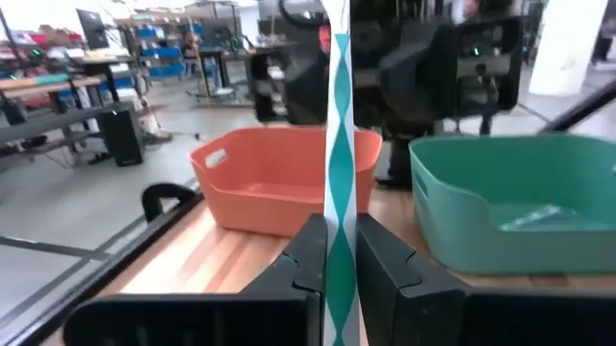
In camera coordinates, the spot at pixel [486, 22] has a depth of 18.0 centimeters.
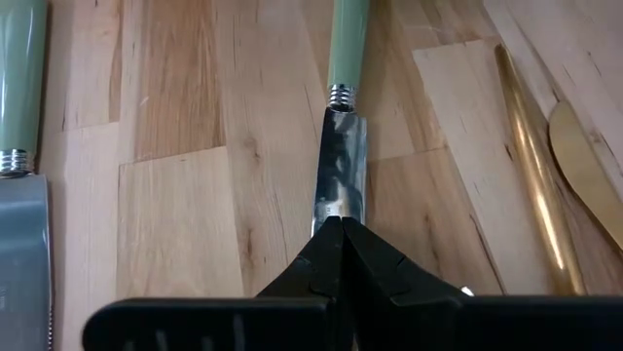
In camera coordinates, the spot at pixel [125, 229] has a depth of 10.5 centimeters.
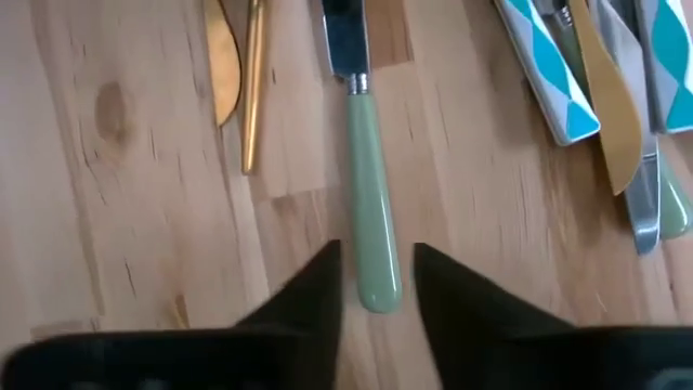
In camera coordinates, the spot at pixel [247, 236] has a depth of 16.8 centimeters.
